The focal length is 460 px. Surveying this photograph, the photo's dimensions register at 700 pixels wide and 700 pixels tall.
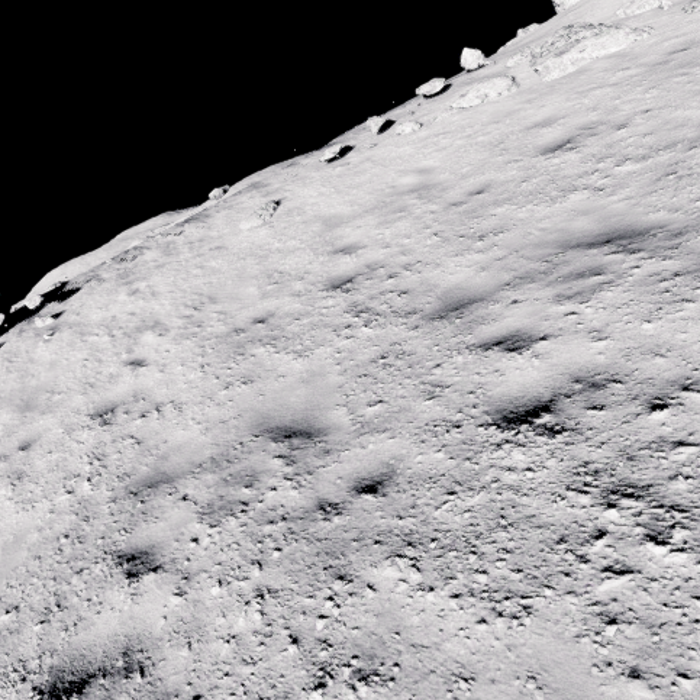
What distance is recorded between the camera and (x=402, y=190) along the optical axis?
9278 millimetres

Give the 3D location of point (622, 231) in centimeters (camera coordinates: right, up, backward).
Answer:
(300, 130, -561)

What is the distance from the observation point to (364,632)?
278 cm

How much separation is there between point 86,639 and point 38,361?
710 centimetres

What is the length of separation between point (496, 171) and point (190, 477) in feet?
22.9

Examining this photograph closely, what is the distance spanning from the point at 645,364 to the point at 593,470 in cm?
111

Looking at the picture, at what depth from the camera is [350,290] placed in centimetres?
715

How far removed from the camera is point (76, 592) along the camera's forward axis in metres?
3.96

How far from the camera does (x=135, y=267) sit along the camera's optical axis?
11907 mm

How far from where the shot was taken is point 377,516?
352 centimetres

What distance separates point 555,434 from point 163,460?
169 inches

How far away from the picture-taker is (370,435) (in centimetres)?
439

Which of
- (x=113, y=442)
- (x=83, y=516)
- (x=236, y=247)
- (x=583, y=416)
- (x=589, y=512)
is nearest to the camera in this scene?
(x=589, y=512)

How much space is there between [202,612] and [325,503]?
4.13ft

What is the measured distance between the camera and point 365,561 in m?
3.21

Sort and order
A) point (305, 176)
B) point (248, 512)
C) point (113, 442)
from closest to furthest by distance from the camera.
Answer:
point (248, 512)
point (113, 442)
point (305, 176)

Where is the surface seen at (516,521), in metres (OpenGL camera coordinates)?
(1.08, -1.13, -3.10)

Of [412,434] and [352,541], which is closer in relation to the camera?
[352,541]

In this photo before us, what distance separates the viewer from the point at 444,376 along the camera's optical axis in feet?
15.5

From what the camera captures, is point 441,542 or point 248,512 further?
point 248,512

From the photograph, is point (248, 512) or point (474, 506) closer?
point (474, 506)

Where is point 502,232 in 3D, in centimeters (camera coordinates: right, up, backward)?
(208, 161, -683)

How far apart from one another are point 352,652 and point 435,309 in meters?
4.12
